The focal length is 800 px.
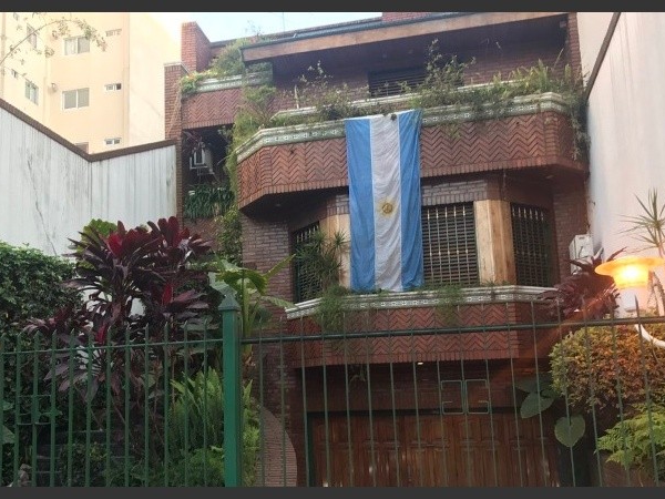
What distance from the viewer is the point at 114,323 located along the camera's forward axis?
28.1ft

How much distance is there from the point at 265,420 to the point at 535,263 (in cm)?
513

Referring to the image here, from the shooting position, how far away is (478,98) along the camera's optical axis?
41.4 feet

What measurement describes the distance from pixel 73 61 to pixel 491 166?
22.9 metres

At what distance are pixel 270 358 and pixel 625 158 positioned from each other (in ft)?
22.4

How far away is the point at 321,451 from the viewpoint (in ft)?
44.0

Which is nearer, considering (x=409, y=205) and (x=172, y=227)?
(x=172, y=227)

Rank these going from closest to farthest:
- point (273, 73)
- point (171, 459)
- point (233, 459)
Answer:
point (233, 459), point (171, 459), point (273, 73)

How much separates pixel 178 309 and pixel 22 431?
265cm

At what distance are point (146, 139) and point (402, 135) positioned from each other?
792 inches

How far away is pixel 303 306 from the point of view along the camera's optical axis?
12930 millimetres

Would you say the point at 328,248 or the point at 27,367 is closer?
the point at 27,367

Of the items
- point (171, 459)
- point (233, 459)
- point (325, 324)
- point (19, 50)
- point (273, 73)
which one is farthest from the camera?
point (19, 50)

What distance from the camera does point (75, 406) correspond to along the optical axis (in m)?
10.0

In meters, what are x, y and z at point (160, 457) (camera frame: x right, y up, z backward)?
(-1.90, -2.30, -8.79)

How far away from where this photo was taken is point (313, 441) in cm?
1338

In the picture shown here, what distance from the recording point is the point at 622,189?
1003cm

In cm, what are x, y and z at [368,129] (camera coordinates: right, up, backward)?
(58, 194, -1299)

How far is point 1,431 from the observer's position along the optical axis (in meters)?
5.62

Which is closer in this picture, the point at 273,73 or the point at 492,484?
the point at 492,484

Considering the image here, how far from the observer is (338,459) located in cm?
1309

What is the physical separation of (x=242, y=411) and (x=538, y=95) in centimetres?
851

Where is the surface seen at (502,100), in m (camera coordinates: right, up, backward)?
(2.62, 2.30, -12.55)
